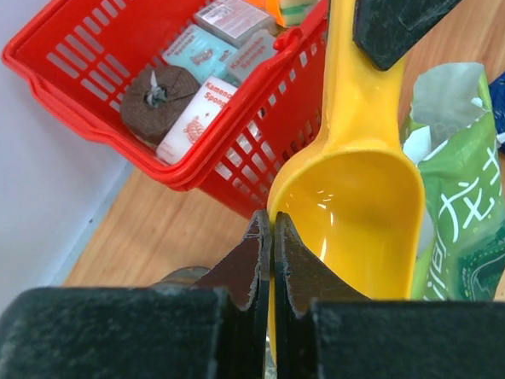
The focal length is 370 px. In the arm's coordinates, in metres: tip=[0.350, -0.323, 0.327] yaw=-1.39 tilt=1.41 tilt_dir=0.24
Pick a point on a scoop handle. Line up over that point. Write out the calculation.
Scoop handle: at (361, 99)
Spot straight below the gripper: (361, 324)
Error right in the picture ≈ 0.042 m
Error up in the picture ≈ 0.020 m
Picture right, in the arm's axes = (cos(yaw), sin(yaw)) = (cos(-1.39), sin(-1.39)) = (0.180, -0.984)
Picture up, in the arm's axes = (-sin(yaw), cos(yaw)) = (0.984, 0.180)
Move = error right × picture right + error up × picture up = 0.042 × (0.180, -0.984) + 0.020 × (0.984, 0.180) = (0.027, -0.038) m
Goal = tip + move = (0.350, -0.323) + (0.027, -0.038) = (0.377, -0.361) m
Distance to move = √(0.027² + (-0.038)²) = 0.047 m
Lined up before moving (within 0.02 m)? 0.047 ≥ 0.02, so no
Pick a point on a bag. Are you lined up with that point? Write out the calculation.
Bag: at (449, 127)
Spot straight below the gripper: (361, 324)
Error right in the picture ≈ 0.094 m
Error up in the picture ≈ 0.099 m
Picture right, in the arm's axes = (cos(yaw), sin(yaw)) = (cos(-1.39), sin(-1.39)) = (0.180, -0.984)
Picture up, in the arm's axes = (-sin(yaw), cos(yaw)) = (0.984, 0.180)
Move = error right × picture right + error up × picture up = 0.094 × (0.180, -0.984) + 0.099 × (0.984, 0.180) = (0.114, -0.075) m
Goal = tip + move = (0.350, -0.323) + (0.114, -0.075) = (0.464, -0.398) m
Distance to move = √(0.114² + (-0.075)²) = 0.136 m
Lined up (within 0.02 m)? 0.136 ≥ 0.02, so no
